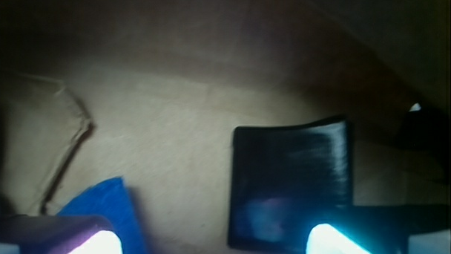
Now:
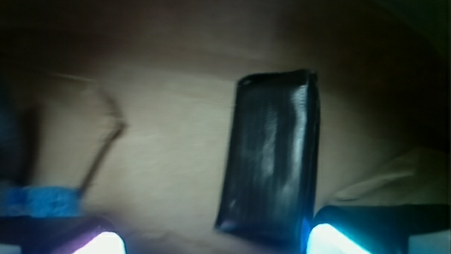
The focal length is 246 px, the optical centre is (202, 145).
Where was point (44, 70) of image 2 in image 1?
[9, 70]
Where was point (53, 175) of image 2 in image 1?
[20, 178]
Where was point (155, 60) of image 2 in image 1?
[124, 61]
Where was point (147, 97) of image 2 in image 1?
[117, 98]
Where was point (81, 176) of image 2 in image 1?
[50, 178]
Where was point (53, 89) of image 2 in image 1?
[18, 90]
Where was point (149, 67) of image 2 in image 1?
[118, 69]
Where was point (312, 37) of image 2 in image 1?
[274, 43]
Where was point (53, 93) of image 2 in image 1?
[18, 94]
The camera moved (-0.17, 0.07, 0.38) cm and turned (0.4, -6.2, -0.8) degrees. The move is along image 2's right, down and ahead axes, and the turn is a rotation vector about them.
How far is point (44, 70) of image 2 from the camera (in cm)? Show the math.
Match in image 1: (9, 70)
Lens distortion: too large to triangulate
Depth by eye: about 11.5 cm
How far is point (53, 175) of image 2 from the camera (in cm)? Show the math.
Match in image 1: (20, 178)
Lens distortion: too large to triangulate
Depth by eye: about 10.7 cm
